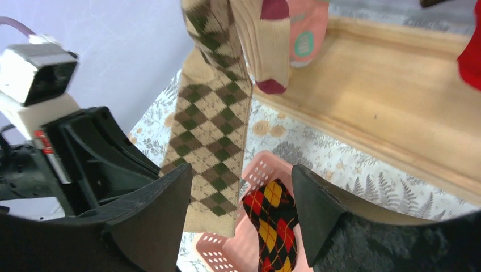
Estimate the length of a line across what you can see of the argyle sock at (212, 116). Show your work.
Real span ≈ 7.3 cm
Endpoints: (175, 111), (247, 121)
Span in the image = √((247 - 175)² + (121 - 111)²) = 73 px
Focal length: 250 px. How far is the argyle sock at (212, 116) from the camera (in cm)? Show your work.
Depth = focal length · real span / span in the image = 250 · 7.3 / 73 = 25.0 cm
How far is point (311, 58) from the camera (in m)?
0.524
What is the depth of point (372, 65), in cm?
49.0
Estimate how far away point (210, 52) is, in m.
0.183
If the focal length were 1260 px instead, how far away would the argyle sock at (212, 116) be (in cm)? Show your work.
Depth = focal length · real span / span in the image = 1260 · 7.3 / 73 = 126.0 cm
